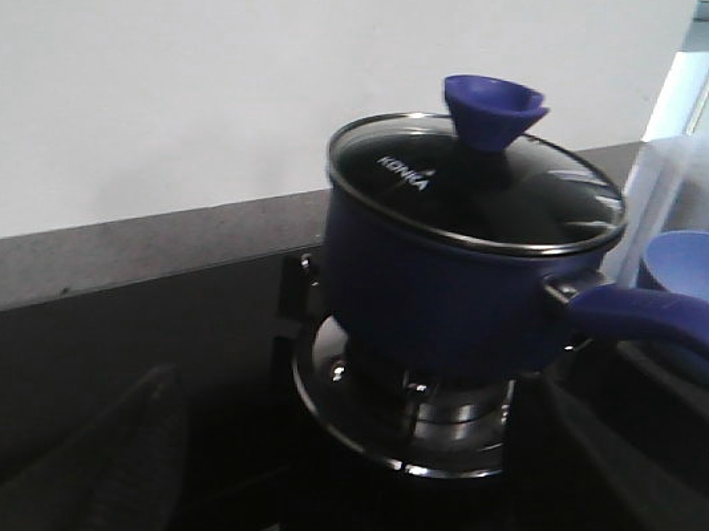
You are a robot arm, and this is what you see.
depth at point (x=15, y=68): 439 millimetres
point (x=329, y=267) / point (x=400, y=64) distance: 320 millimetres
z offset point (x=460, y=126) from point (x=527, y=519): 240 millimetres
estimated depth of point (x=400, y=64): 615 millimetres
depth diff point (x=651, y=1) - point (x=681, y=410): 318 millimetres
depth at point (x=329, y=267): 366 millimetres
